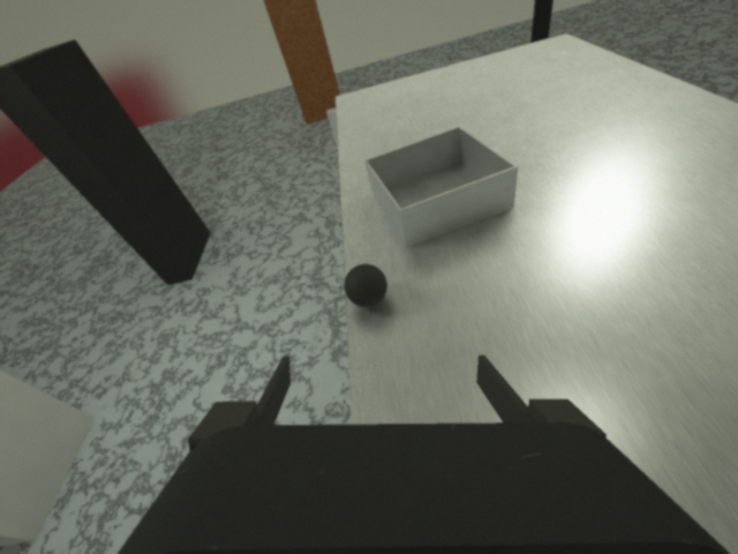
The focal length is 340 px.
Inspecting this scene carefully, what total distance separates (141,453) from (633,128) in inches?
71.60

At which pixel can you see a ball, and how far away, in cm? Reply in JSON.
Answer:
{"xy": [366, 285], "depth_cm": 41.9}

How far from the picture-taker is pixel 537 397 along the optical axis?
0.33 metres

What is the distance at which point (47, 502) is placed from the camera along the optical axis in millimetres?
1260

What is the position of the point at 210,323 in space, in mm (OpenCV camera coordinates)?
(-813, 239, 1753)

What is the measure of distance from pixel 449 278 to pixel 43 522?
173.7cm

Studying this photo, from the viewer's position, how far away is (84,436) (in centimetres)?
144.3

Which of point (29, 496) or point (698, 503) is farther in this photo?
point (29, 496)

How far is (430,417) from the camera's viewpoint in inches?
13.48

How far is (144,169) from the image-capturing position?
6.005ft

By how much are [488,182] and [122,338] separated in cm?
204.5

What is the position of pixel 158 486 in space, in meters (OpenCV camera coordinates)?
(-0.761, 0.757, 1.237)

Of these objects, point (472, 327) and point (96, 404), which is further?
point (96, 404)

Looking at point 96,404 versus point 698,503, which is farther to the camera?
point 96,404

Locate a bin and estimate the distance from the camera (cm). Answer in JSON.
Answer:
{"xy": [437, 176], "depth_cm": 63.5}

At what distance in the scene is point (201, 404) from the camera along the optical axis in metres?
1.43

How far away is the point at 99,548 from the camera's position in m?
1.14

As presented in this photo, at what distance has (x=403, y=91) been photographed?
98.1 cm

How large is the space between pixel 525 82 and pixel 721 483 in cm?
86.8
